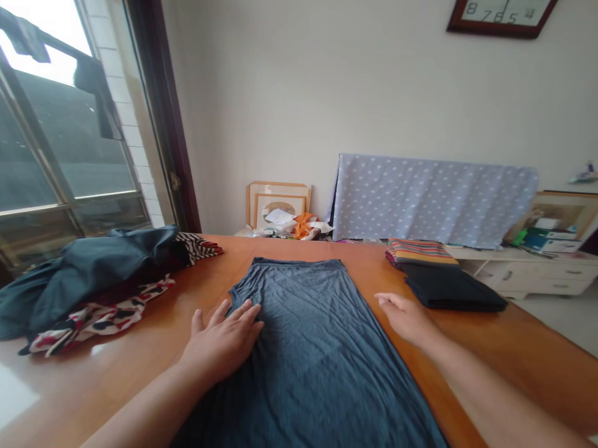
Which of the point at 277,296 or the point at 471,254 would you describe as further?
the point at 471,254

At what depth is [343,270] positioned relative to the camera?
588 mm

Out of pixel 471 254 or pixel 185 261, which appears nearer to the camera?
pixel 185 261

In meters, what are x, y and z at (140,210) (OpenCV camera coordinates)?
(-1.363, -0.145, 1.825)

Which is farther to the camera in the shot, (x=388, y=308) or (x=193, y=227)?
(x=193, y=227)

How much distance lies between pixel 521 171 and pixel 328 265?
1.550 meters

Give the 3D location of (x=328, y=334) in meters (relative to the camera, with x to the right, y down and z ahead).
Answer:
(0.057, 0.279, 0.363)

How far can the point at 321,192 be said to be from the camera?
59.83 inches

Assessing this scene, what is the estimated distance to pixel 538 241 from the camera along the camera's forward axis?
4.981 feet

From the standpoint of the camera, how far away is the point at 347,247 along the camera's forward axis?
0.802 meters

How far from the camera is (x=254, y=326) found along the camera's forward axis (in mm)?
346

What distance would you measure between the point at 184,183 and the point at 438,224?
1.767 metres

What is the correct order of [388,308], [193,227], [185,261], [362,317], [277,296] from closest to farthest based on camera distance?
[388,308], [362,317], [277,296], [185,261], [193,227]

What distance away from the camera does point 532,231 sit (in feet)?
5.127

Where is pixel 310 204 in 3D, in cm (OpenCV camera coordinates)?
(9.8, -20.0, 156.0)

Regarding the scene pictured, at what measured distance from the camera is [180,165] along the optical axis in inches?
49.72

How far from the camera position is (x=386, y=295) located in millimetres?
389

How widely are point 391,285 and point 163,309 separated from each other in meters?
0.566

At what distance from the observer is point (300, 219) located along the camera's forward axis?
4.575 feet

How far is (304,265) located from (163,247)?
390 millimetres

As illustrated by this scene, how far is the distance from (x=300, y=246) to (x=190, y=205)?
1002 mm

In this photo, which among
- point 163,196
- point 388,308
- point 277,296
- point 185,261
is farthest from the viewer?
point 163,196

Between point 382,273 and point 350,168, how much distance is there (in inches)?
35.12
